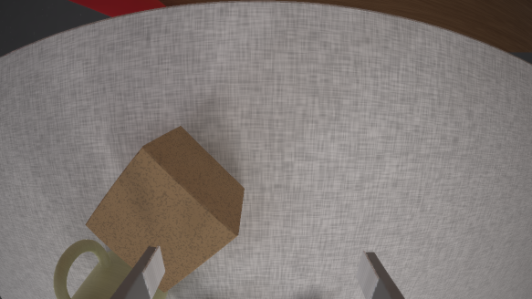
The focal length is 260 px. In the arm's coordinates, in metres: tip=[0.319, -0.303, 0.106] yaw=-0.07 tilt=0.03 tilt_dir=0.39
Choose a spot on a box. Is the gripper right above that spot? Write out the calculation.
Box: pixel (171, 206)
Going straight down, the gripper lands at: (259, 198)
Offset right in the picture: about -0.045 m
Offset up in the picture: about 0.024 m, ignoring height (the point only appears below the landing spot because of the viewpoint)
Picture right, in the arm's axes = (cos(yaw), sin(yaw)) = (cos(-0.07), sin(-0.07)) = (0.998, -0.070)
Picture up, in the arm's axes = (-sin(yaw), cos(yaw)) = (0.070, 0.998)
Move = offset right * picture right + offset up * picture up = -0.045 * (0.998, -0.070) + 0.024 * (0.070, 0.998) = (-0.043, 0.027) m
New position = tip + move = (0.319, -0.303) + (-0.043, 0.027) = (0.276, -0.276) m
Distance to move = sqrt((-0.043)^2 + 0.027^2) = 0.051 m
Lined up (within 0.02 m)? 0.051 >= 0.02, so no
